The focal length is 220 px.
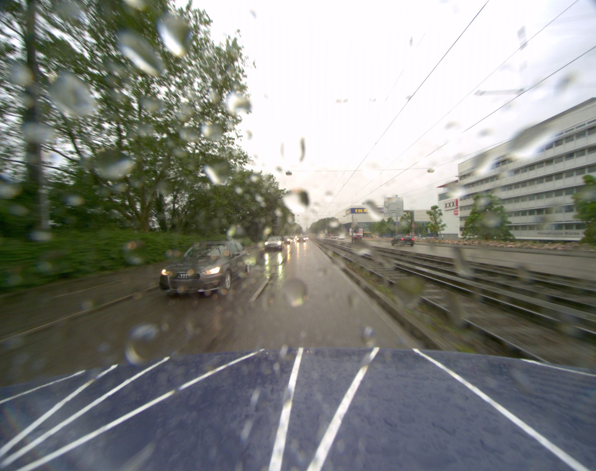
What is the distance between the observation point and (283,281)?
784cm

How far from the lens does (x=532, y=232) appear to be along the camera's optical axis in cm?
5011

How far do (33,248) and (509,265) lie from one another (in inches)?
753

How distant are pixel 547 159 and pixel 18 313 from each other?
7480cm

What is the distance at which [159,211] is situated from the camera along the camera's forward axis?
75.0 feet

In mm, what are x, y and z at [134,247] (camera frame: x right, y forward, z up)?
(-7893, 10928, -581)

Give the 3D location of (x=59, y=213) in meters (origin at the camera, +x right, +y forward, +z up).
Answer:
(-10.62, 10.12, 0.99)

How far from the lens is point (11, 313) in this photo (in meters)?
4.91

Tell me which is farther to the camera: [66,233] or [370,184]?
[370,184]

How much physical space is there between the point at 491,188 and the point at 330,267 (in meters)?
74.7

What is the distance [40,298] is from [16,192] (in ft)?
13.0

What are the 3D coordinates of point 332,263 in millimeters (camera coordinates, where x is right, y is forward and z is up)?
(1781, 11513, -1478)

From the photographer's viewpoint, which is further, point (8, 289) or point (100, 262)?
point (100, 262)

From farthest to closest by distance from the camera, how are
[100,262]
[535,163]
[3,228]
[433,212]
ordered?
[535,163], [433,212], [100,262], [3,228]

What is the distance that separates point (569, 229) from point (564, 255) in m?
44.3

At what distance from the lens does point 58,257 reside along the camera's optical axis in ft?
24.6

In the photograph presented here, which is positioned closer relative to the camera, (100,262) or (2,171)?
(100,262)

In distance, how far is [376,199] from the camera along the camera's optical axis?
4058cm

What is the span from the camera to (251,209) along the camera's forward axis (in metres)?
36.1

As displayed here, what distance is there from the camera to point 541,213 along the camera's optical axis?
4823cm

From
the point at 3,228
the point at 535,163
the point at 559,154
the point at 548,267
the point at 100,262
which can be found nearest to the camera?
the point at 3,228

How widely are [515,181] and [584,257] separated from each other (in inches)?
2129

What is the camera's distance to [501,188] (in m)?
58.4
